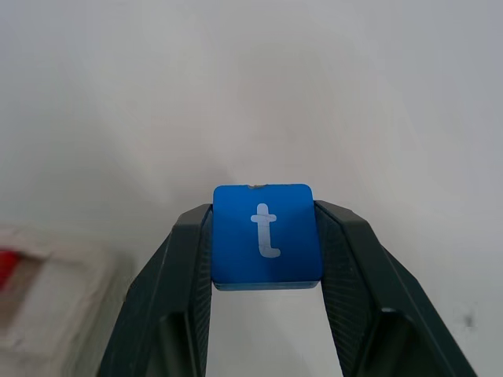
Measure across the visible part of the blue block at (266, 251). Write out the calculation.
Actual span ≈ 3.3 cm
Edge pixels: (265, 185), (267, 288)
Apparent span = √((267 - 265)² + (288 - 185)²) = 103 px
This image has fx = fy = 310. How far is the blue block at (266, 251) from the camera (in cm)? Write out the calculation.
Distance from the camera = focal length × actual span / apparent span = 310 × 3.3 / 103 = 9.9 cm
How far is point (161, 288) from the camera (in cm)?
6.1
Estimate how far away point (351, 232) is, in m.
0.07
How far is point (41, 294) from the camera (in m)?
0.13
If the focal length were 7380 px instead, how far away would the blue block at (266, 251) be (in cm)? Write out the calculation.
Distance from the camera = focal length × actual span / apparent span = 7380 × 3.3 / 103 = 236.4 cm
